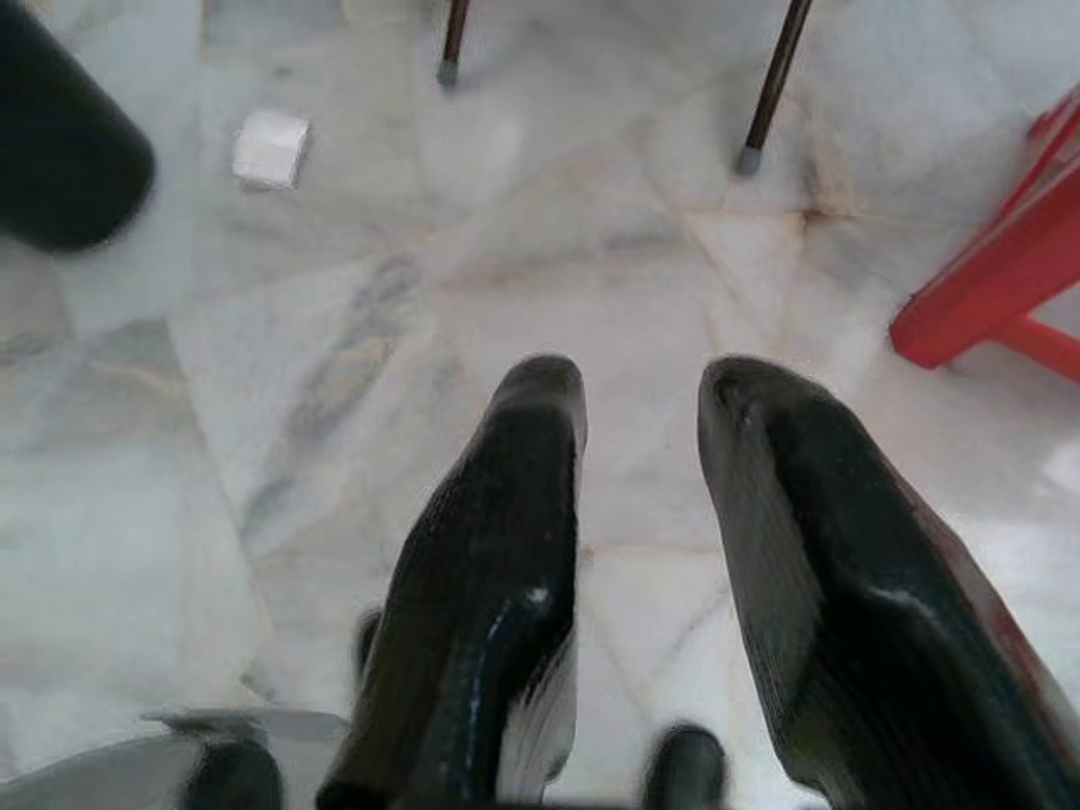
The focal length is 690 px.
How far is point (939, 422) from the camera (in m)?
0.684
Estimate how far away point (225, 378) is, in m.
0.847
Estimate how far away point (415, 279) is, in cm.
83.4
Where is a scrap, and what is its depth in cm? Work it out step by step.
Position in the image: (270, 147)
Endpoints: (233, 144), (304, 154)
Apparent size = sqrt((304 - 233)^2 + (154 - 144)^2) = 72 px
True size: about 10.0 cm
Depth = focal length * true size / apparent size = 690 * 10.0 / 72 = 95.8 cm
